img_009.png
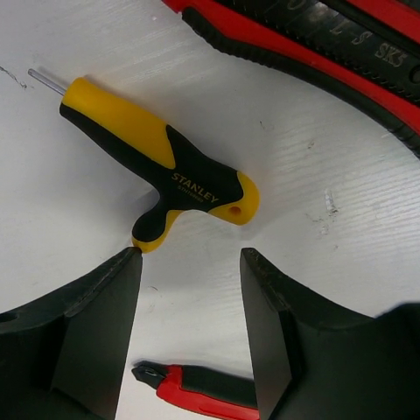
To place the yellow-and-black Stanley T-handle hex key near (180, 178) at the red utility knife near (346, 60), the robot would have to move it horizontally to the right in the image.
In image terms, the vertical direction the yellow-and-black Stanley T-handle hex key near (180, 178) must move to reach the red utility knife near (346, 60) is up.
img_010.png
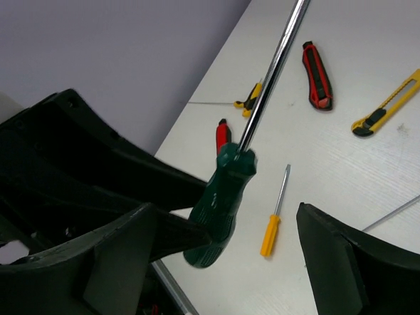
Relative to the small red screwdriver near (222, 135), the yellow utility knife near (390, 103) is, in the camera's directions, 254 millimeters right, 29 millimeters up and 165 millimeters back.
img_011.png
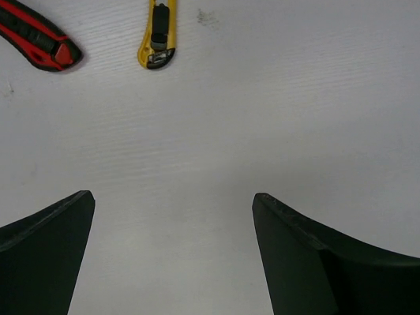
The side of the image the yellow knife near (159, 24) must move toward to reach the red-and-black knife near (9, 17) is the left.
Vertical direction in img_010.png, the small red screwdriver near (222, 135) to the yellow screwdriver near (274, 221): down.
